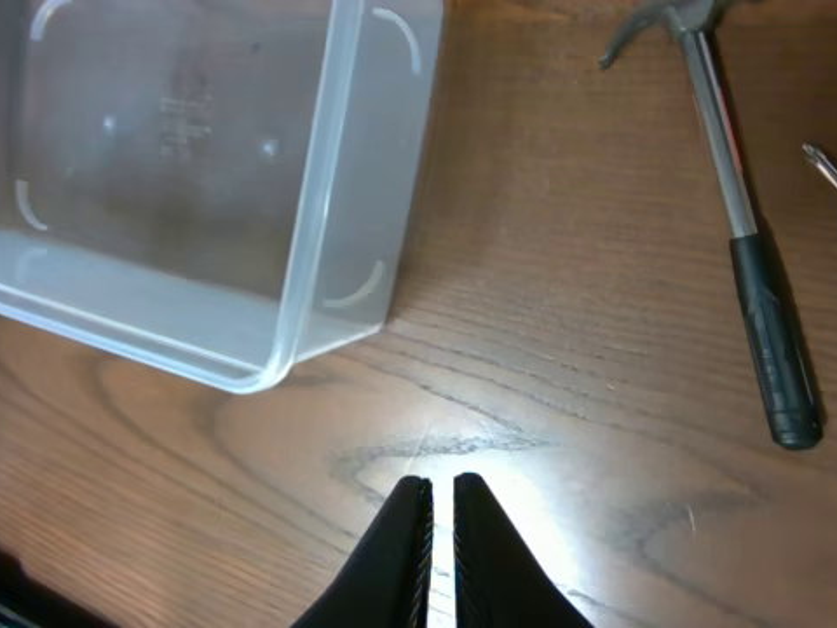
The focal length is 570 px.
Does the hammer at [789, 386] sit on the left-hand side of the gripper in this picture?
no
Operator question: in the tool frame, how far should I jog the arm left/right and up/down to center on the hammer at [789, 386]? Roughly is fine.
right: 13 centimetres; down: 4 centimetres
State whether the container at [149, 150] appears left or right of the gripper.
left
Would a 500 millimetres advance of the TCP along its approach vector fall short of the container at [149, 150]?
no
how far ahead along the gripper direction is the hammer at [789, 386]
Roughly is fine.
around 11 centimetres
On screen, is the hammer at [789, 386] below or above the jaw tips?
above
